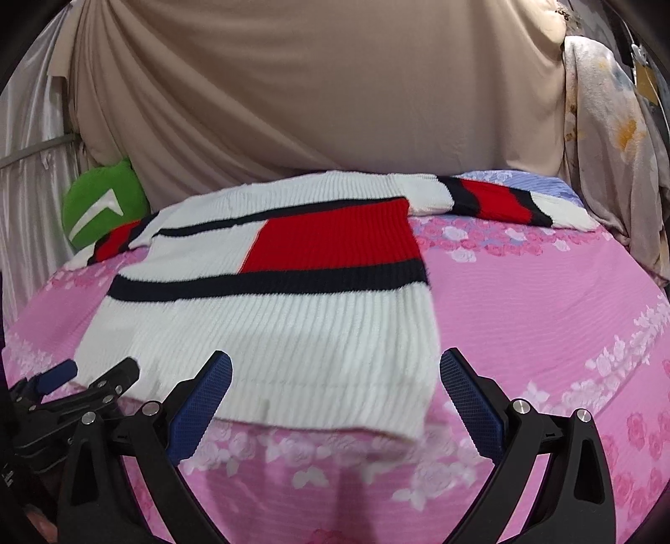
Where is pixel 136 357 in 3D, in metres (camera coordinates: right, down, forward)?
(-0.202, 0.076, 0.197)

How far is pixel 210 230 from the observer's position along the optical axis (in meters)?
0.413

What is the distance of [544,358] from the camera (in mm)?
179

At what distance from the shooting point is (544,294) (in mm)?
238

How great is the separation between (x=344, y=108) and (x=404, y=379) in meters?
0.536

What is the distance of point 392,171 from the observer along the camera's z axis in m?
0.568

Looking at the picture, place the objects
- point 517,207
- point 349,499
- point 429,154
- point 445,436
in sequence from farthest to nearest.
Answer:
point 429,154, point 517,207, point 445,436, point 349,499

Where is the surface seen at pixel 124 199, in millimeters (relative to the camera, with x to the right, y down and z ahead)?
(-654, -257, 576)

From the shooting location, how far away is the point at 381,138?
0.515 metres

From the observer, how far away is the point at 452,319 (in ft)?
0.764

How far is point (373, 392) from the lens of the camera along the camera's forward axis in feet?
0.582

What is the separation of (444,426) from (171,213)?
0.618 m

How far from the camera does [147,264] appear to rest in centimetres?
33.7

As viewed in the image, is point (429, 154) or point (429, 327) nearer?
point (429, 327)

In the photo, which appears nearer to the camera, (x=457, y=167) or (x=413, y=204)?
(x=413, y=204)

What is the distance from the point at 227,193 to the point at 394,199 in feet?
1.165

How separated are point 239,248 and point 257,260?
0.167 feet
